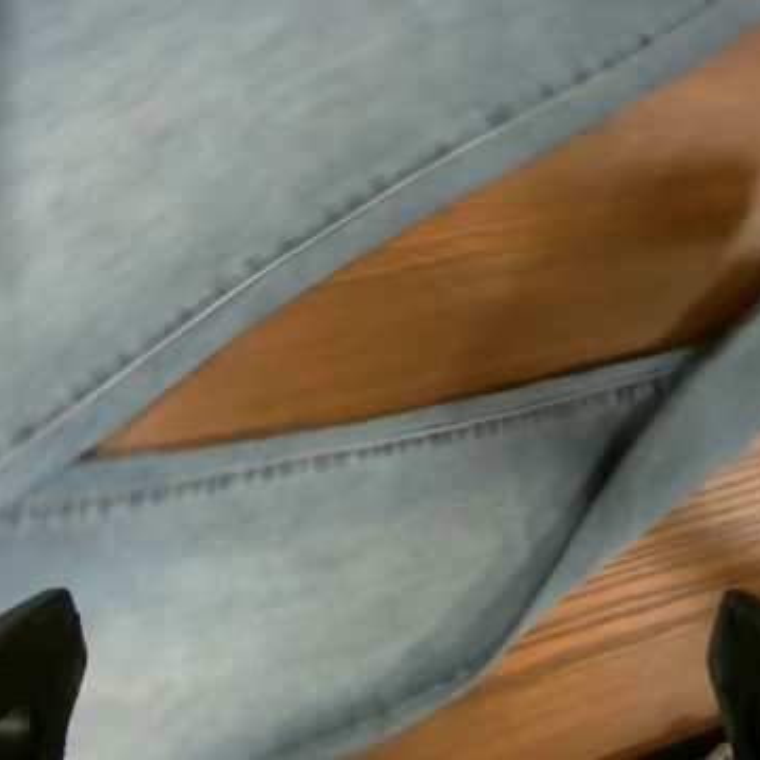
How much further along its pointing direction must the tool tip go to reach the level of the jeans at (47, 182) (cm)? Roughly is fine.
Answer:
Approximately 25 centimetres.
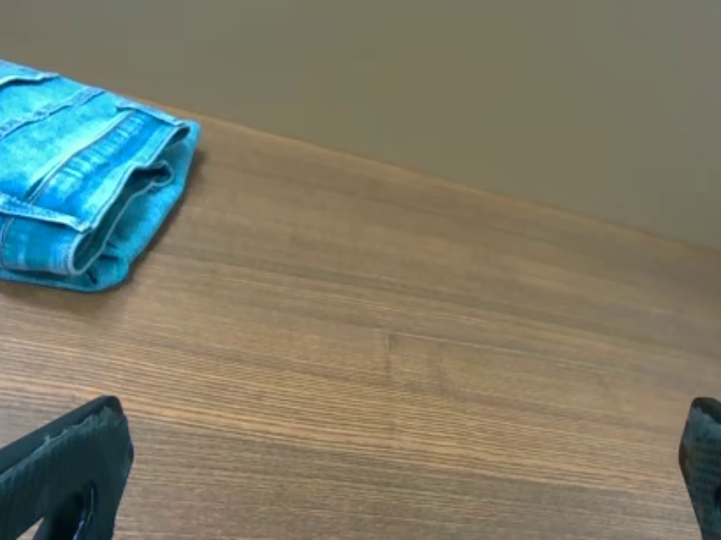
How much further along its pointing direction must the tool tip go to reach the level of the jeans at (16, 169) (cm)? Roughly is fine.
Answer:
Approximately 23 centimetres.
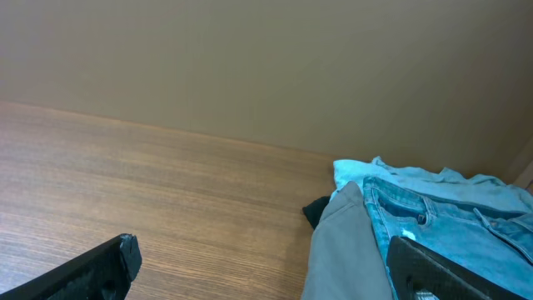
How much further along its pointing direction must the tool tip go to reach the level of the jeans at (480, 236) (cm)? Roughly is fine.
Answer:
Approximately 23 centimetres.
